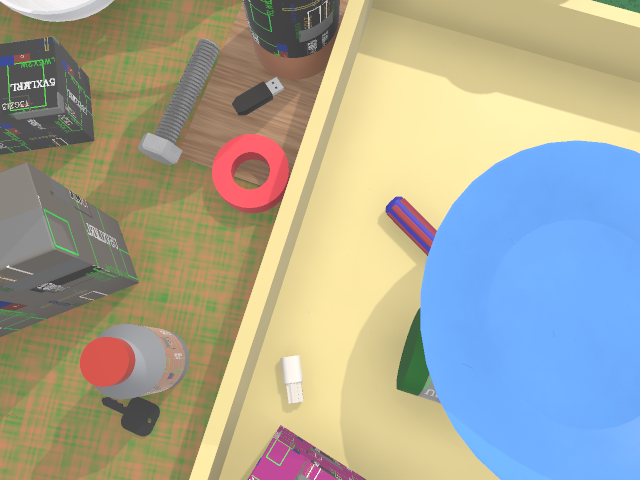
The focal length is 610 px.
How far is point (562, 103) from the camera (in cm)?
52.9
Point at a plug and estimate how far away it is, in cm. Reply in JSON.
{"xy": [257, 96], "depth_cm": 52.4}
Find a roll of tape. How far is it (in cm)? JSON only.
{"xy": [241, 154], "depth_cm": 50.6}
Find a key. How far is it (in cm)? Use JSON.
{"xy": [135, 414], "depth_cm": 48.4}
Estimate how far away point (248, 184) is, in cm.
52.3
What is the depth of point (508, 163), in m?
0.43
